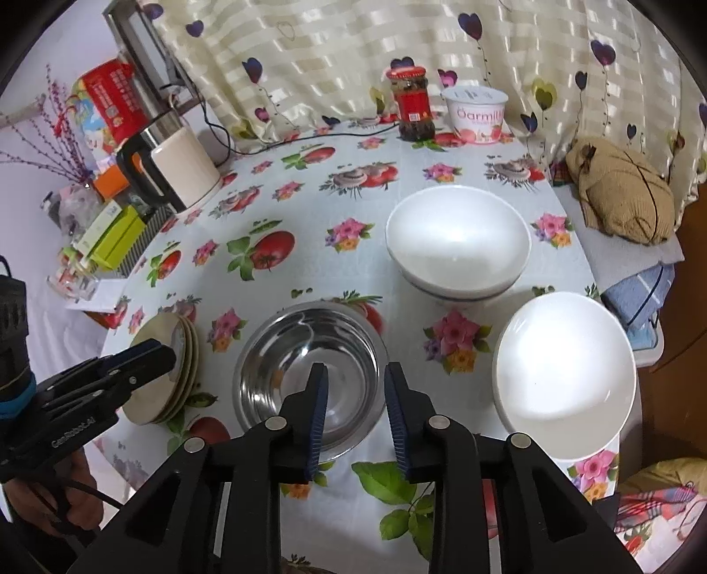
> Am I right that the spot @ x=309, y=212 is closer to the camera than the plain bowl @ x=566, y=367, or not? Answer yes or no.
No.
> What's the depth of pixel x=223, y=350 in this frame?
275mm.
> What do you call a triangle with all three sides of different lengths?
A scalene triangle
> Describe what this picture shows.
A black gripper reaches over a table with a fruit and flower patterned cover, holding bowls, a jar, a tub and a kettle, with a heart-patterned curtain behind.
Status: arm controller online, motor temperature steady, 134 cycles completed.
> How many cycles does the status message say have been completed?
134 cycles
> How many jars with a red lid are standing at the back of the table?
There is one jar with a red lid.
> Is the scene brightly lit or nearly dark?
Brightly lit
